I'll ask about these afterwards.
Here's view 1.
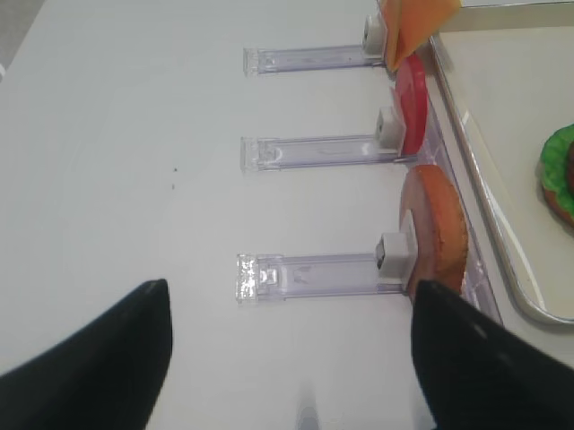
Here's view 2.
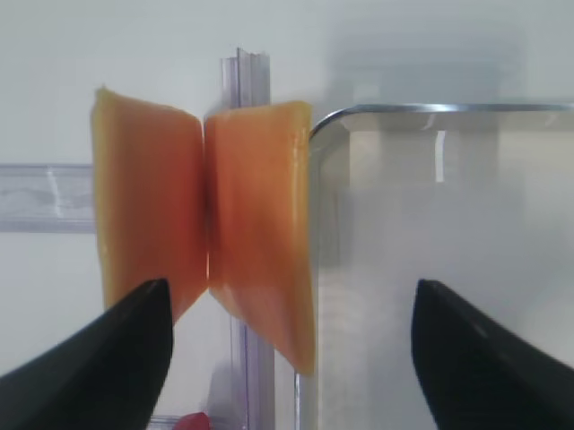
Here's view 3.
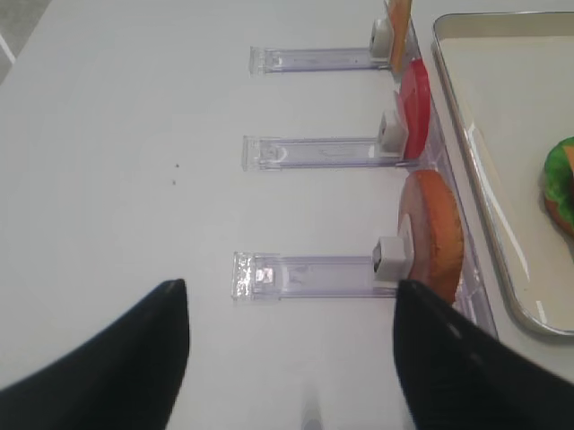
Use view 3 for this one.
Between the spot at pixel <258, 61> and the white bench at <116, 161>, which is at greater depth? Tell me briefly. The spot at pixel <258, 61> is further.
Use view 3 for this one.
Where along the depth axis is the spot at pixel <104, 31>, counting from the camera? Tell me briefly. It's about 544 millimetres away.
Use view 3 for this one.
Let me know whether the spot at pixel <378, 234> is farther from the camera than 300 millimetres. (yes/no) Yes.
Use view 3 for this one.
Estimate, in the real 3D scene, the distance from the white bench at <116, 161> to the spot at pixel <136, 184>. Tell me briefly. Straight line: 37 millimetres.
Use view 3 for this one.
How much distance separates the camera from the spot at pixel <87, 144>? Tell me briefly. 433 millimetres, roughly.
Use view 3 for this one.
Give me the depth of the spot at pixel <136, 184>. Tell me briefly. Close to 402 millimetres.
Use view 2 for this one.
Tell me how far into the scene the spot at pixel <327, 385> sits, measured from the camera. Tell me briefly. About 225 millimetres.
